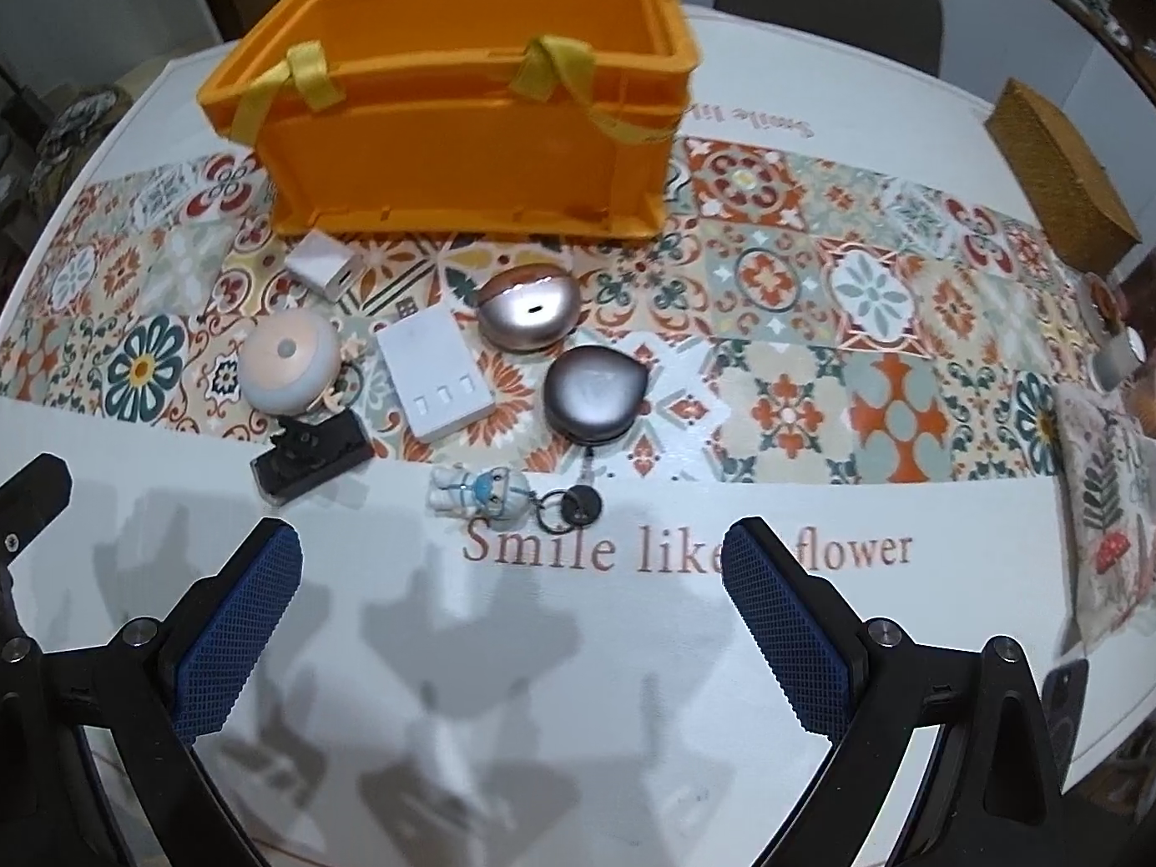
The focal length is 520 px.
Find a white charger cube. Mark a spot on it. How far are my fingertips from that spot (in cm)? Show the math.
Where the fingertips would meet: at (513, 519), depth ≈ 12.9 cm
White charger cube: at (443, 392), depth ≈ 28.6 cm
Forward = object depth − fingertip depth = 28.6 − 12.9 = 15.7 cm
Right of the fingertips ≈ -3.8 cm
Down from the fingertips ≈ -2.8 cm
Straight-line distance = √(forward² + right² + down²) = √(15.7² + (-3.8)² + (-2.8)²) = 16.4 cm
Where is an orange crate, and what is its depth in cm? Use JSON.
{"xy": [429, 139], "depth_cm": 27.5}
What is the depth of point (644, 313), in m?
0.316
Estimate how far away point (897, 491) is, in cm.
25.0
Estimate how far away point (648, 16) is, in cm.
26.0
